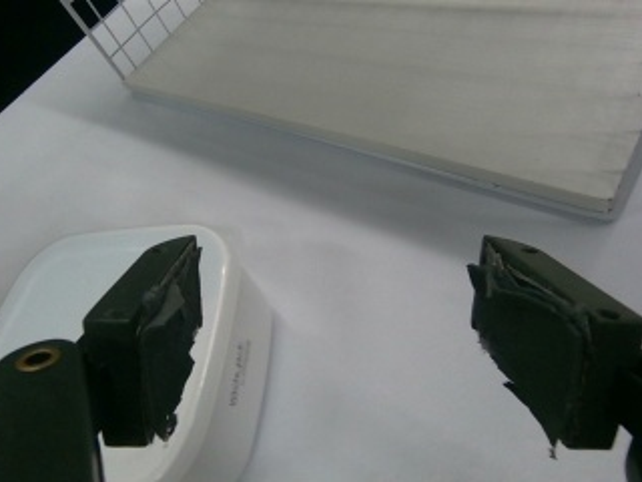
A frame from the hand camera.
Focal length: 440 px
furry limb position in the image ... Not found.
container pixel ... x=65, y=282
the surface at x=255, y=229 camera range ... 10.6 inches.
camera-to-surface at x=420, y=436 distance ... 7.2 inches.
